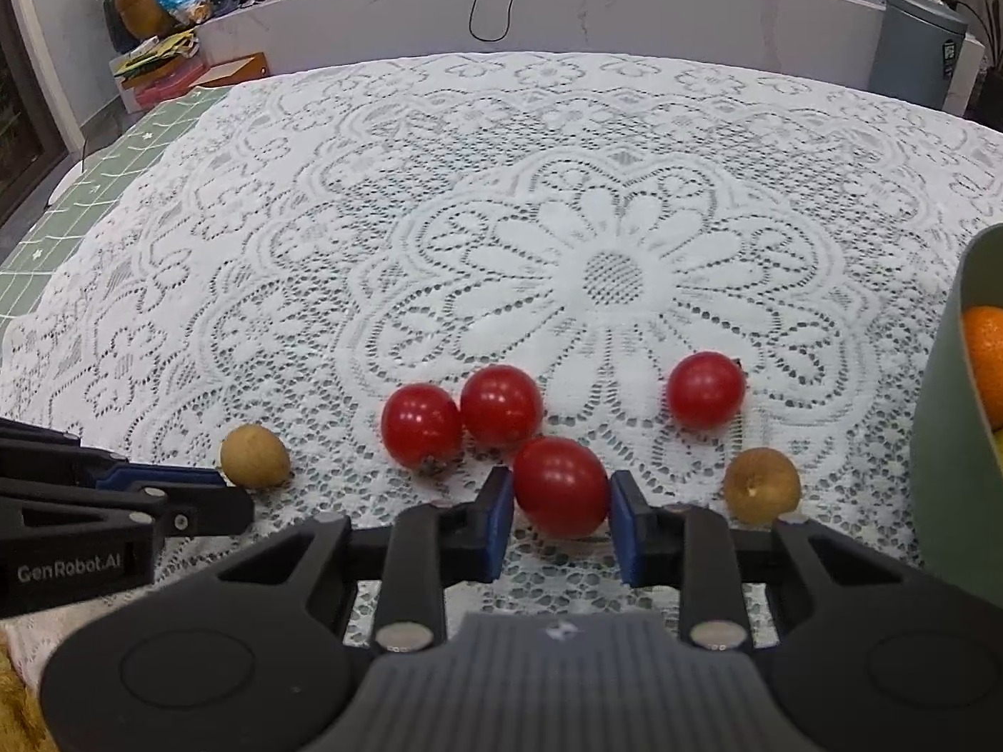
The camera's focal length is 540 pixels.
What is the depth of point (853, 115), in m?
0.380
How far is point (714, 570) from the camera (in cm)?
7.4
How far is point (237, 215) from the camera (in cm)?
30.8
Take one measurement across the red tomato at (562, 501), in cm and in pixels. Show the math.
True span ≈ 2.9 cm
Endpoints: (555, 437), (567, 539)
Apparent span = √((567 − 555)² + (539 − 437)²) = 103 px
